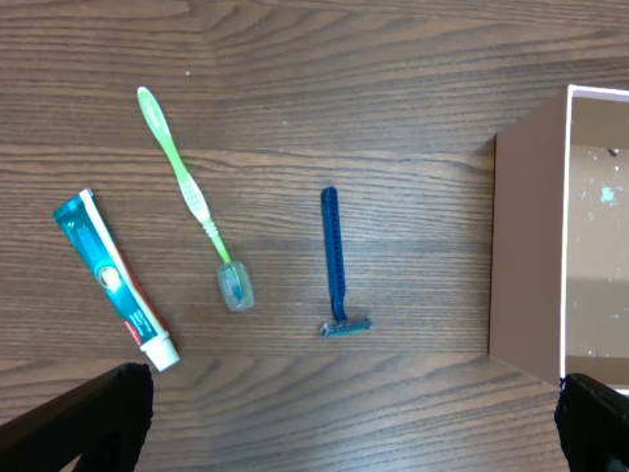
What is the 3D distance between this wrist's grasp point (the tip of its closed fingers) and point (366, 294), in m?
0.244

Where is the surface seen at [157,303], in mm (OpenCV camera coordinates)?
(-118, 51, 334)

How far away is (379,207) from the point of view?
1.122ft

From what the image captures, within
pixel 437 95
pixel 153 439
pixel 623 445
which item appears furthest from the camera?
pixel 437 95

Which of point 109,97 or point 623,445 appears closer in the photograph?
point 623,445

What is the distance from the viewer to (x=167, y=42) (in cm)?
35.0

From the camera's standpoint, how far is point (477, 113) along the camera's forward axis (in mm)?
350

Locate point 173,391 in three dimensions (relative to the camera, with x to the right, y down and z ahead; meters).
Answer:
(-0.105, 0.117, 0.329)

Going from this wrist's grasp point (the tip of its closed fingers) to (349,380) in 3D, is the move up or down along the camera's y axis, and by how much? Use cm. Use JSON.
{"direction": "down", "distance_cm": 7.9}

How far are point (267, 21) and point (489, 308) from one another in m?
0.297

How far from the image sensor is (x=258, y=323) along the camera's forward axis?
33.3cm

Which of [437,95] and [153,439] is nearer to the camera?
[153,439]

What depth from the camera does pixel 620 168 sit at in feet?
1.136

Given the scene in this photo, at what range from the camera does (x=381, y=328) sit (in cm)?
33.5

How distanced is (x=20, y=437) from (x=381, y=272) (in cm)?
29.0

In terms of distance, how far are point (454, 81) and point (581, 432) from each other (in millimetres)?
326

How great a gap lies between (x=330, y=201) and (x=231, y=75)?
13.0 centimetres

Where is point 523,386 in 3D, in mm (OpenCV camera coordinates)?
(171, 123, 332)

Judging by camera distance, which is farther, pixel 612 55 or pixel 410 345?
pixel 612 55

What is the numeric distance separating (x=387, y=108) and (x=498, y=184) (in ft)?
0.365

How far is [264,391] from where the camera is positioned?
1.081 feet

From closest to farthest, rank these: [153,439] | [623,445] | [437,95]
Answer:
[623,445] → [153,439] → [437,95]

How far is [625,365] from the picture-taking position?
0.307 metres

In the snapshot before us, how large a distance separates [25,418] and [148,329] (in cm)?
25.1

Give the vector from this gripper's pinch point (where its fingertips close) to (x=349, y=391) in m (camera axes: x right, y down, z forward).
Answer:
(0.020, 0.087, 0.235)

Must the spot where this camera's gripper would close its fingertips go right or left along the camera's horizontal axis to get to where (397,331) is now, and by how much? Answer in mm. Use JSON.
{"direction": "right", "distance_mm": 59}

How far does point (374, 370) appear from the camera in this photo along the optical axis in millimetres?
332
